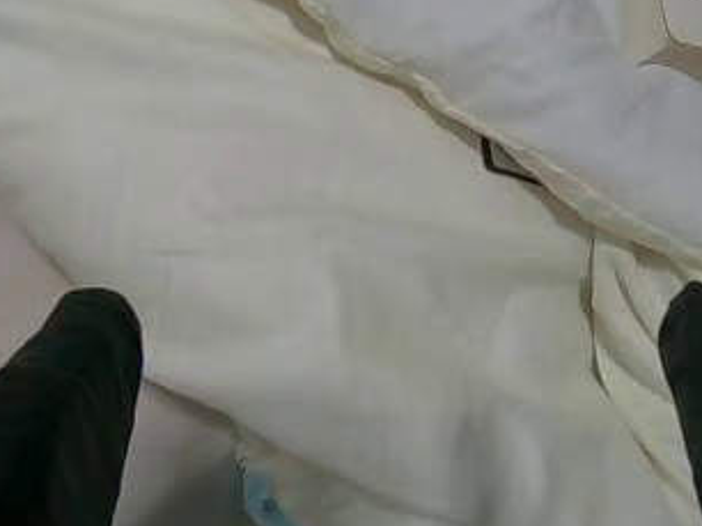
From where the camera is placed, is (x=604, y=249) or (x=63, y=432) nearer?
(x=63, y=432)

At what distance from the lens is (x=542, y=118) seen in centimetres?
24.7

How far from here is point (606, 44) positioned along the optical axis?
26.5cm

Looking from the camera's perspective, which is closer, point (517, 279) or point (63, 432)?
point (63, 432)

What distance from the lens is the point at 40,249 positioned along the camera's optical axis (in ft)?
0.95

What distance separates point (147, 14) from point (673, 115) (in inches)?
5.89

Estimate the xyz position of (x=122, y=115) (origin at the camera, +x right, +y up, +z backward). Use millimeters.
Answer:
(-62, 40, -250)

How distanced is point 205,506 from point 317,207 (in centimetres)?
10.6

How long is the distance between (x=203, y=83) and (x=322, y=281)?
6.4cm

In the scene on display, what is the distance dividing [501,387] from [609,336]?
0.04 meters

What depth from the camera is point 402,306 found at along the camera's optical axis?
237mm

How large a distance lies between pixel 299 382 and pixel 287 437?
0.048 feet

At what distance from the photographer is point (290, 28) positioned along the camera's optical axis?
258 mm

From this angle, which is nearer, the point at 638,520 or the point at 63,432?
the point at 63,432

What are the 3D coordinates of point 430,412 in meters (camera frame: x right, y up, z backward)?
(0.019, -0.036, -0.232)

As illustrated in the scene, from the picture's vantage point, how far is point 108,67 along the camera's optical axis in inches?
9.97

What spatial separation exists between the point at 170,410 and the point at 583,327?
12.0 cm

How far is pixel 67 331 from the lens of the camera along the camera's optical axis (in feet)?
0.32

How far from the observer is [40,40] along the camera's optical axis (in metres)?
0.26

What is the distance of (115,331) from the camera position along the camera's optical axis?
0.329 feet

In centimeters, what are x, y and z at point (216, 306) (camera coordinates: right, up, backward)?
(-3.4, -1.1, -24.0)
